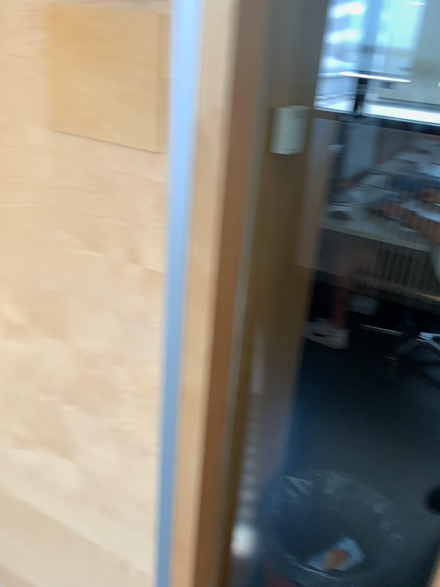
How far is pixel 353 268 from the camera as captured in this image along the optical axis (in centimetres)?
286

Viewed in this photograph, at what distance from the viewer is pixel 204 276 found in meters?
0.87

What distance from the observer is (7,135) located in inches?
37.6

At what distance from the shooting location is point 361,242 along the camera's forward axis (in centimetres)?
273

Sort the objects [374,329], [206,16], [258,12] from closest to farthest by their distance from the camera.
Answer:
1. [206,16]
2. [258,12]
3. [374,329]

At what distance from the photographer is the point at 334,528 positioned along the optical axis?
63.8 inches

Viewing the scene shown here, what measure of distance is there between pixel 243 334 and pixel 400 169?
246 centimetres

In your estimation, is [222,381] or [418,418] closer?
[222,381]

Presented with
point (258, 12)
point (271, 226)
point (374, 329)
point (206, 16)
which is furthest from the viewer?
point (374, 329)

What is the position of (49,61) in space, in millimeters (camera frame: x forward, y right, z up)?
(847, -259, 352)

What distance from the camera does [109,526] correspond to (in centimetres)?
121

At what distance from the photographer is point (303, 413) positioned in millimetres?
2538

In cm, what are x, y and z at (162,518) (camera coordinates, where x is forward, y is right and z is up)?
(109, -11, -44)

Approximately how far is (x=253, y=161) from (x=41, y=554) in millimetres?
1109

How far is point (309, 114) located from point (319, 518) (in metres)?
1.16

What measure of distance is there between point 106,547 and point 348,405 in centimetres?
158

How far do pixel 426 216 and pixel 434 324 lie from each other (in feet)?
2.14

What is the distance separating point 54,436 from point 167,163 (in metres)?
0.67

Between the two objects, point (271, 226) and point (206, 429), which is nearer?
point (206, 429)

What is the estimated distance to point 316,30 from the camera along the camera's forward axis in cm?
111

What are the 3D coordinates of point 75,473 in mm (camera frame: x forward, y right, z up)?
(1202, -308, -384)

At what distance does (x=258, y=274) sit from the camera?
4.17ft

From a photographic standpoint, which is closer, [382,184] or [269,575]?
[269,575]
